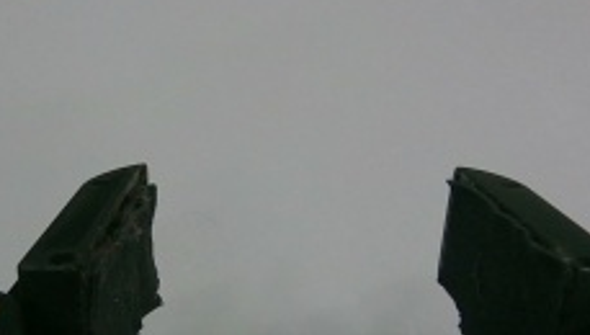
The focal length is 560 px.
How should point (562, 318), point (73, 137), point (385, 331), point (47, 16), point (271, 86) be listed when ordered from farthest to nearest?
point (47, 16), point (271, 86), point (73, 137), point (385, 331), point (562, 318)

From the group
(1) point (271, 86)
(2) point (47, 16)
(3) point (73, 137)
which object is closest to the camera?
(3) point (73, 137)

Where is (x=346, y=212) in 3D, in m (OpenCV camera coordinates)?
(0.019, 0.017, 0.212)

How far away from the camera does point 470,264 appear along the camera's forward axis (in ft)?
0.33

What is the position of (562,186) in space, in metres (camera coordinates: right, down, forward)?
(0.103, 0.008, 0.226)

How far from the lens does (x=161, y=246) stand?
7.76 inches

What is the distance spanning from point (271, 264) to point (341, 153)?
6.4 centimetres

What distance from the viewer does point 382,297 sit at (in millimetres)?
186

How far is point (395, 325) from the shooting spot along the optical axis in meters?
0.18

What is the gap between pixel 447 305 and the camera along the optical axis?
185mm

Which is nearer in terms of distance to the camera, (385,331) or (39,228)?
(385,331)

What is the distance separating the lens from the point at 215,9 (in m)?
0.32

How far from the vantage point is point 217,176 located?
0.732 feet

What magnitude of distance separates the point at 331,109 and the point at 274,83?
3.2 centimetres

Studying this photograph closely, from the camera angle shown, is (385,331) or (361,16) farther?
(361,16)

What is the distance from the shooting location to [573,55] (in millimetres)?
293

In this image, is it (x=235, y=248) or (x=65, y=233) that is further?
(x=235, y=248)

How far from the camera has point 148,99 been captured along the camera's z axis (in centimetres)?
25.7

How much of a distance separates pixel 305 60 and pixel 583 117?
0.13 m

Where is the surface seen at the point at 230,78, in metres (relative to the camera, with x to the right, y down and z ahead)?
(-0.032, -0.043, 0.271)

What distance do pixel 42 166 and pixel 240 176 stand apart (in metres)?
0.08

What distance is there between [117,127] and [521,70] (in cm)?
19.4

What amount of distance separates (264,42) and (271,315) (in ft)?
0.53
